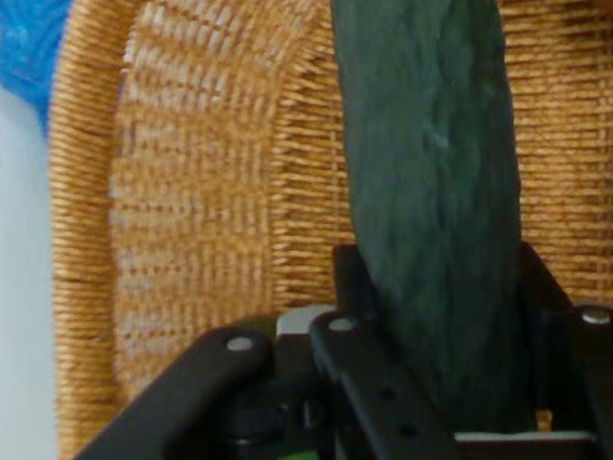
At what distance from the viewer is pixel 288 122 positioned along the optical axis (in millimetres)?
334

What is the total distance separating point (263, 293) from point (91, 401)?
7.4cm

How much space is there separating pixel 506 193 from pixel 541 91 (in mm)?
136

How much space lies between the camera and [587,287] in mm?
284

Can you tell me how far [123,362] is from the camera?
0.321 m

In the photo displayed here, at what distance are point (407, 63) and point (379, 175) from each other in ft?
0.069

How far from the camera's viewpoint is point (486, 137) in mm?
161

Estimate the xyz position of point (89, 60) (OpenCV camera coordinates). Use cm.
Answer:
(-7.3, -5.7, 29.9)

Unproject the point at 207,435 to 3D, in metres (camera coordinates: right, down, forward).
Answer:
(-0.014, 0.029, 0.129)

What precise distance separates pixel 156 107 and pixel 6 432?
0.279 metres

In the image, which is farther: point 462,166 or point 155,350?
point 155,350

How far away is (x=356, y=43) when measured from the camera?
0.168 meters

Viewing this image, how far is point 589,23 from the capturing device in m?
0.280

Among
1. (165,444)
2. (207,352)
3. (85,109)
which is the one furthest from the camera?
(85,109)

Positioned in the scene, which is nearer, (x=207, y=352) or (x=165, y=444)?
(x=165, y=444)

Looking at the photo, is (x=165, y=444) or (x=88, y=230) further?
(x=88, y=230)

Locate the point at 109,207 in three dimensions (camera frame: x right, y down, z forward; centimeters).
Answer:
(-7.0, -0.8, 31.5)

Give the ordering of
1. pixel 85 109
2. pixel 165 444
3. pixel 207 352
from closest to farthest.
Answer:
pixel 165 444 < pixel 207 352 < pixel 85 109

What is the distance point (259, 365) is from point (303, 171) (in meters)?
0.199

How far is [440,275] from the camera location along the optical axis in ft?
0.519

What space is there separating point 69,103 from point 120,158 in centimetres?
2.9

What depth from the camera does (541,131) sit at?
0.289 meters

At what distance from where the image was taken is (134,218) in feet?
1.058
